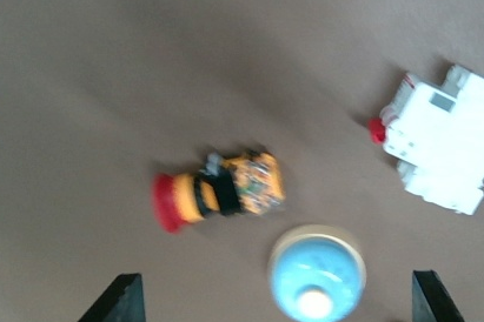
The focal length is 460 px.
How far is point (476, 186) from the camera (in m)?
0.263
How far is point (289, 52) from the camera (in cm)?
28.2
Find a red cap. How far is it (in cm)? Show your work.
Position in the image: (165, 206)
Edges: (156, 175), (175, 232)
Size in pixels = sqrt((175 - 156)^2 + (232 - 175)^2) = 60 px
Real size ≈ 3.8 cm
Depth = focal length * real size / size in pixels = 460 * 3.8 / 60 = 29.1 cm
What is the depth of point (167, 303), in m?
0.332
